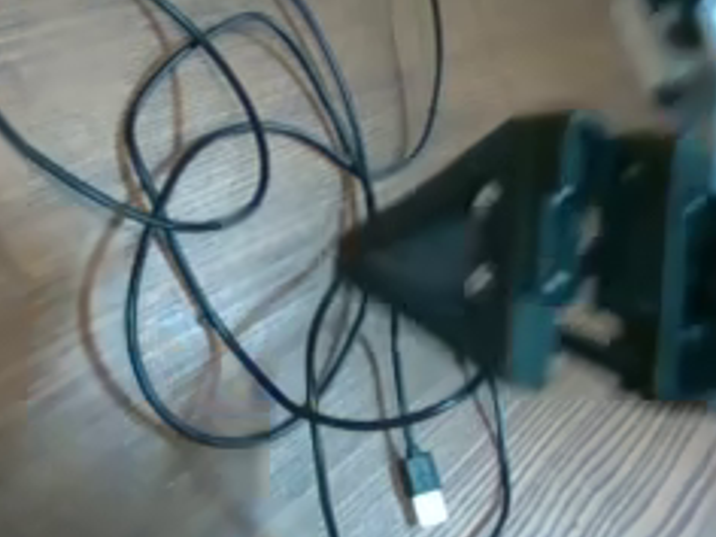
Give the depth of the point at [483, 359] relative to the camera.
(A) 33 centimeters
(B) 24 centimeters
B

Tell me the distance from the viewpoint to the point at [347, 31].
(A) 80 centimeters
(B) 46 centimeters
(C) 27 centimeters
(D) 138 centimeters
B

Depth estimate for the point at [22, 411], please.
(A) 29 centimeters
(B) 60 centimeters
A

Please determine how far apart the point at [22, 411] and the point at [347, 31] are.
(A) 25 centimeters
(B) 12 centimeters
A

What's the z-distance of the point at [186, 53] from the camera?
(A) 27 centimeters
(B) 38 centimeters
B

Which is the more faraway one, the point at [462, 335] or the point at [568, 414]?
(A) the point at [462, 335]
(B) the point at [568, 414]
B

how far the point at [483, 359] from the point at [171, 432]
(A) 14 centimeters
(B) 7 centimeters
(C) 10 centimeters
A

